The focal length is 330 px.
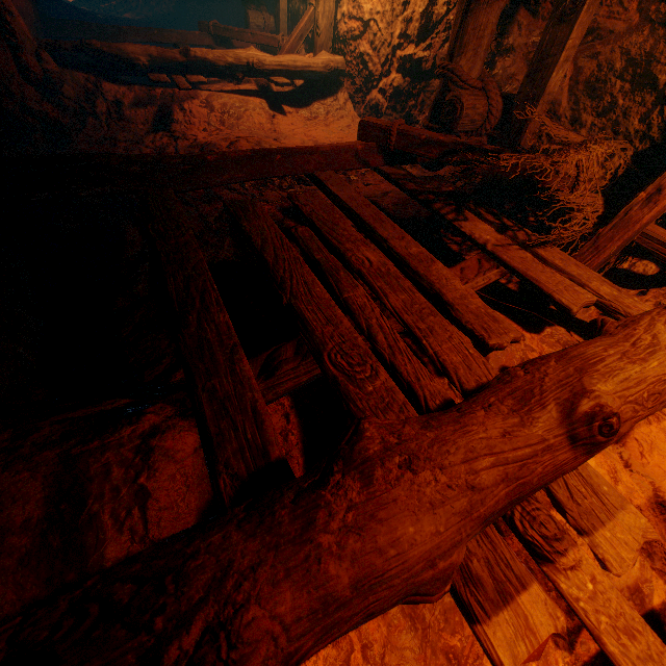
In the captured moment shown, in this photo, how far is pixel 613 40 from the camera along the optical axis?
2.74 metres

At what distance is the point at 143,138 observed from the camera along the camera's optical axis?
439 cm

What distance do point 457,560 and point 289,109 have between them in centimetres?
662

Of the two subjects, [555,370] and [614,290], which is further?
[614,290]

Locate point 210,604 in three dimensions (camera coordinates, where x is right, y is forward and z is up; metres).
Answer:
(-0.24, 0.64, -0.52)

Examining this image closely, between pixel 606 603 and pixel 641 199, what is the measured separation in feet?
8.15

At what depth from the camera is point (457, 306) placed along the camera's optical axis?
180 centimetres

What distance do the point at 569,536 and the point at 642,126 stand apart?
3.30 metres

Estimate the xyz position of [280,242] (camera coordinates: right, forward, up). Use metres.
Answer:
(-0.33, 2.07, 0.56)

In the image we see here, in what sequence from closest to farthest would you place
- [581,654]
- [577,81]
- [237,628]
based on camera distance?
[237,628] < [581,654] < [577,81]

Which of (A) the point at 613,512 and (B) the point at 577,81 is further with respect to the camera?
(B) the point at 577,81

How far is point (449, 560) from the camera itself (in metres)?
0.83

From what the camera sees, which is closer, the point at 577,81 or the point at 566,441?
the point at 566,441

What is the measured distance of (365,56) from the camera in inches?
209

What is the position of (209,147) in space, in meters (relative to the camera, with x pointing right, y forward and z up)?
(-1.46, 3.95, 2.20)

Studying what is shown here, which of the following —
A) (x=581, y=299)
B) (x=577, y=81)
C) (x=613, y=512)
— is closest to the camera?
(x=613, y=512)

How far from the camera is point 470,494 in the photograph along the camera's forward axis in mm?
870

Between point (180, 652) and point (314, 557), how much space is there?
10.9 inches

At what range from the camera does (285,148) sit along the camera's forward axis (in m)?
2.62

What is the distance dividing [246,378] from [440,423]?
0.76 metres

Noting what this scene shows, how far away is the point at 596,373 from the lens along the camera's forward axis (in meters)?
1.19

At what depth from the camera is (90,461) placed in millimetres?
1009

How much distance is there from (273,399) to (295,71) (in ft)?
19.8
